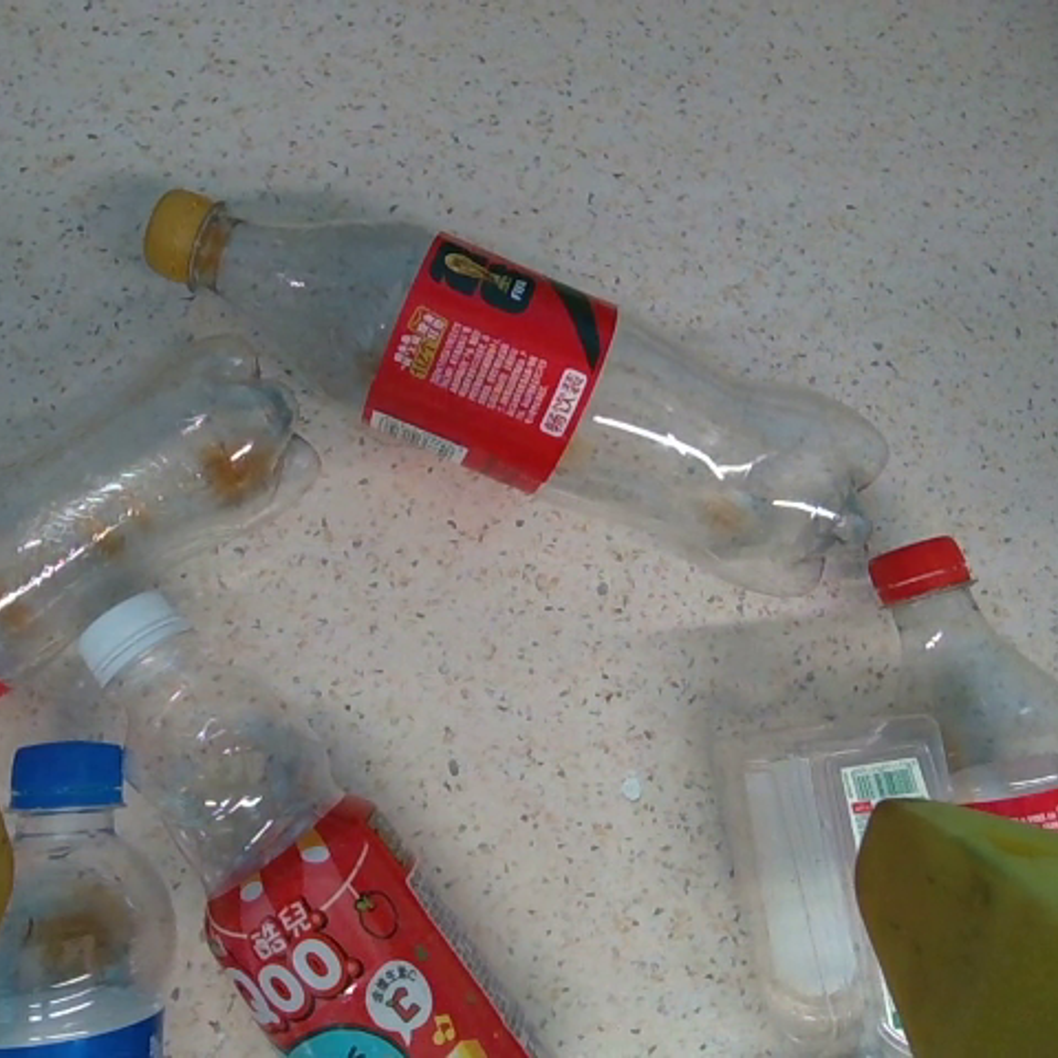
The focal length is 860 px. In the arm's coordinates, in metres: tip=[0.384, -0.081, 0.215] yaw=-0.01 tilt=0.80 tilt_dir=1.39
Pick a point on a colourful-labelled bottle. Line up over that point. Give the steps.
Colourful-labelled bottle: at (340, 937)
Where the gripper would land: (338, 820)
Gap right in the picture ≈ 0.000 m
Gap up in the picture ≈ -0.029 m
Picture right, in the arm's axes = (cos(yaw), sin(yaw)) = (cos(-0.01), sin(-0.01)) = (1.000, -0.010)
Picture up, in the arm's axes = (-sin(yaw), cos(yaw)) = (0.010, 1.000)
Move = gap right × picture right + gap up × picture up = 0.000 × (1.000, -0.010) + (-0.029) × (0.010, 1.000) = (0.000, -0.029) m
New position = tip + move = (0.384, -0.081) + (0.000, -0.029) = (0.384, -0.110) m
Distance to move = √(0.000² + (-0.029)²) = 0.029 m
Already lined up (within 0.02 m)? 0.029 ≥ 0.02, so no
